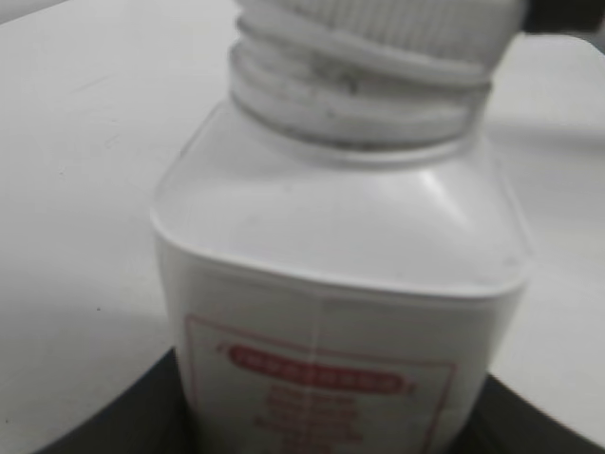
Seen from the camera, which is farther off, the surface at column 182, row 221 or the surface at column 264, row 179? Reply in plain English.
The surface at column 264, row 179 is more distant.
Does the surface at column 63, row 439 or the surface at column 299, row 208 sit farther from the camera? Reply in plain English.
That would be the surface at column 299, row 208.
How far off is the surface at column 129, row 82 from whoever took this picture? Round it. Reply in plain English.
Close to 33 cm.
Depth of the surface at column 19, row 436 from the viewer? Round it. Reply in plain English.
Approximately 13 cm.
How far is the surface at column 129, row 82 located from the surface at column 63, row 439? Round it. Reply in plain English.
~30 cm
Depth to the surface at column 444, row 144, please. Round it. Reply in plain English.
Somewhere near 30 cm.
